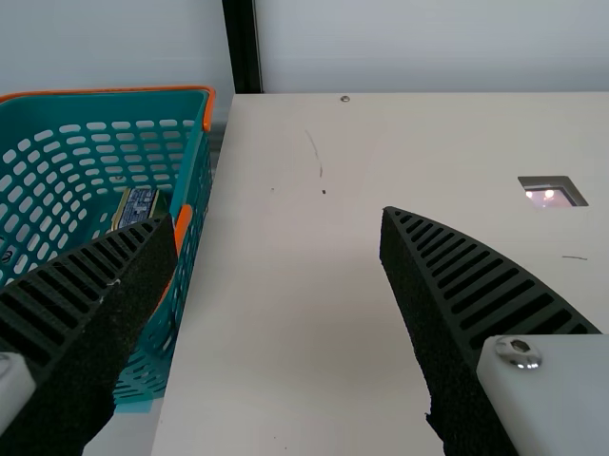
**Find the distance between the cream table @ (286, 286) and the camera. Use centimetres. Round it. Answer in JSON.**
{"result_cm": 33}

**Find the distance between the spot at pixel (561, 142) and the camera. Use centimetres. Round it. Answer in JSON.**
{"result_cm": 47}

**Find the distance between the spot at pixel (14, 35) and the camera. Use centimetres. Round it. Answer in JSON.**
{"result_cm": 54}

